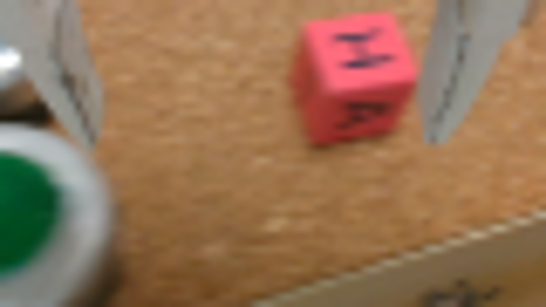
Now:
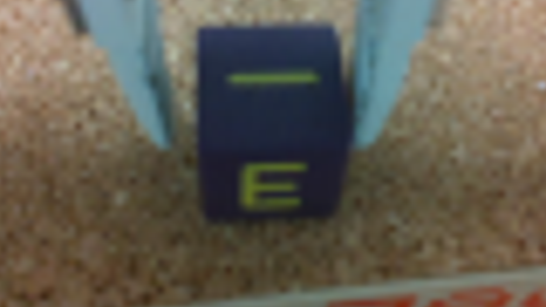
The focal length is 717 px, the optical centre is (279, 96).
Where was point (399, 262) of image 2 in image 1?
out of view
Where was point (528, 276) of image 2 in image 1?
out of view
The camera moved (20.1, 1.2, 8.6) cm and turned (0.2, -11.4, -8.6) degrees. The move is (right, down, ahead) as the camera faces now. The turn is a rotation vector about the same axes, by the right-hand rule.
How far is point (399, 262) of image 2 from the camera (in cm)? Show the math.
Same point in image 1: out of view, so can't triangulate
Depth ≈ 17.8 cm
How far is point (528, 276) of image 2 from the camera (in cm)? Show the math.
Same point in image 1: out of view, so can't triangulate
Depth ≈ 18.3 cm
